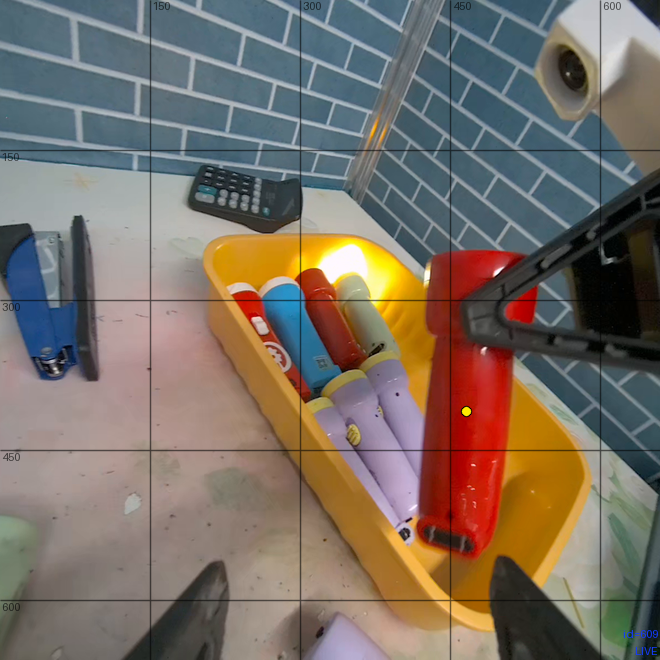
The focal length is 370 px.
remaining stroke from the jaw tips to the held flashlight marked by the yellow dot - 60 millimeters.
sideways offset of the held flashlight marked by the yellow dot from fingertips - Right by 43 millimeters.
